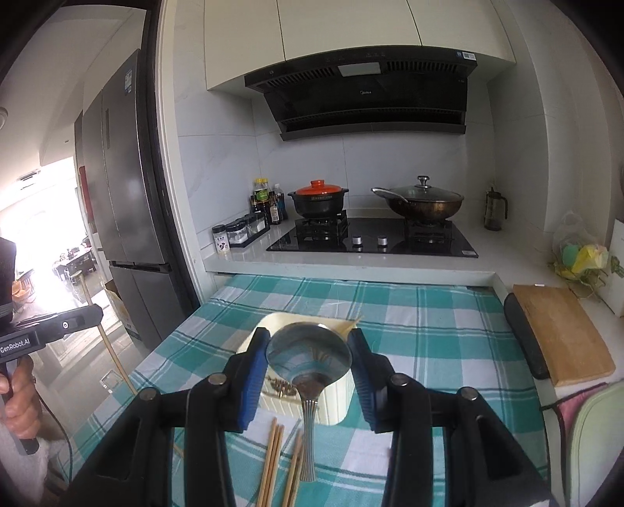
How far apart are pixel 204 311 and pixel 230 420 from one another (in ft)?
2.198

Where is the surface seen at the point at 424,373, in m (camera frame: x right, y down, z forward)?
(0.218, 0.194, 0.380)

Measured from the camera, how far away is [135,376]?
42.3 cm

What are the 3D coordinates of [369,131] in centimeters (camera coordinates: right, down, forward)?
(27.8, -62.3, 92.5)

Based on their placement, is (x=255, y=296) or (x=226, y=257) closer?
(x=255, y=296)

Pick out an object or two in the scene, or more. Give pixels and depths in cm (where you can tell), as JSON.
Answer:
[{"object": "cream-coloured utensil tray", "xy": [335, 405], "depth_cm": 29.5}, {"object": "orange-lidded pot", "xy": [318, 201], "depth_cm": 88.7}, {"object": "glass-lidded wok", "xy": [423, 201]}, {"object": "metal spoon", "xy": [307, 353], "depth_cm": 11.2}, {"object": "wooden cutting board", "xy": [562, 335]}]

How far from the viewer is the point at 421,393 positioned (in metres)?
0.064

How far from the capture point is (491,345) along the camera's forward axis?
1.264 feet

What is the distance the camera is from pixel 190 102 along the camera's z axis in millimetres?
700

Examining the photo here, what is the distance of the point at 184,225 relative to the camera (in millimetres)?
789

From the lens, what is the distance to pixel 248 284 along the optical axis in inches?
30.61

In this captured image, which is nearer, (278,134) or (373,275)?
(373,275)

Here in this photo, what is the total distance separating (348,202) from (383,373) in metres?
1.191

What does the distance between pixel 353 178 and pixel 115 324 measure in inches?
119.61

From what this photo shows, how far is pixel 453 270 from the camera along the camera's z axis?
0.588 m

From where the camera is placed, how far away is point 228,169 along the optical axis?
100.5cm

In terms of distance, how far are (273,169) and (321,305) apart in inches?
36.11
